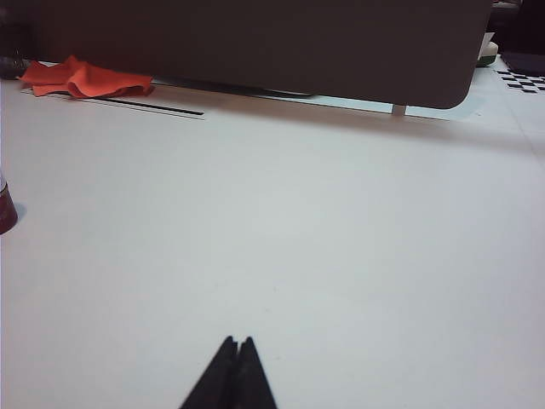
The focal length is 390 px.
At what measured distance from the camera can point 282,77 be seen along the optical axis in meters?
0.713

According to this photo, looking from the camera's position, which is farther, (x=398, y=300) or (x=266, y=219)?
(x=266, y=219)

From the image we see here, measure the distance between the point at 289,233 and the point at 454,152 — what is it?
1.048 ft

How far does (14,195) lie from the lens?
42.7cm

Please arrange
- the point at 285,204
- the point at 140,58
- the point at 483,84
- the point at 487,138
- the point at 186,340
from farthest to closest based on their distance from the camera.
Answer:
1. the point at 483,84
2. the point at 140,58
3. the point at 487,138
4. the point at 285,204
5. the point at 186,340

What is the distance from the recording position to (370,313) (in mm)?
296

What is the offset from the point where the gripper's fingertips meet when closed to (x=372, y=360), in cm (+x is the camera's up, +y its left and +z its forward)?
(-6.8, -7.3, 16.6)

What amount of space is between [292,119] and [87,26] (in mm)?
478

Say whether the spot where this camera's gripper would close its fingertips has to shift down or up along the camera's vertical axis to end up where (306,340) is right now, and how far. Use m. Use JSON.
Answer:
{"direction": "down", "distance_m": 0.059}

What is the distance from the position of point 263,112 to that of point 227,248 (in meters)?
0.389

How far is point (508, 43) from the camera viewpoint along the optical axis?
2628 mm

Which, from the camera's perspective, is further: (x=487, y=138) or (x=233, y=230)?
(x=487, y=138)

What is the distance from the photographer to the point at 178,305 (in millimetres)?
298

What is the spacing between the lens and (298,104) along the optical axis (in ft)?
2.409

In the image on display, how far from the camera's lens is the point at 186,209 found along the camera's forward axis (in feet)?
1.360

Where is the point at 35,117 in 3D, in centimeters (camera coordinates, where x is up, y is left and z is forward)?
(14.0, 39.3, 63.2)

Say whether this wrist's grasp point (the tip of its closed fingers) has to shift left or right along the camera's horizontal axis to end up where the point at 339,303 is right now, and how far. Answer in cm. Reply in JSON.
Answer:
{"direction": "right", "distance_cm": 5.8}

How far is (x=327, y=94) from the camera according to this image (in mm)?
704

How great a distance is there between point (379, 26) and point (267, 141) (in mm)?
258

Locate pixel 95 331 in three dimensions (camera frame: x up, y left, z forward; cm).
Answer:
(-9.1, 12.8, 27.5)

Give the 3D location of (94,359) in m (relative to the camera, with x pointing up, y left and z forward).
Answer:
(-0.102, 0.120, 0.256)

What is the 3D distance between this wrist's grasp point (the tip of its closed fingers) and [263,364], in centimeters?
17.5

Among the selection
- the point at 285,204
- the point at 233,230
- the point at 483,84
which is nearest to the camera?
the point at 233,230

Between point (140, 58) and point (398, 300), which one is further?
point (140, 58)

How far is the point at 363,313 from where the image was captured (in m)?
0.296

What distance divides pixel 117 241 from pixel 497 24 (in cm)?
353.2

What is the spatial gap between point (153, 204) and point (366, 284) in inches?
9.43
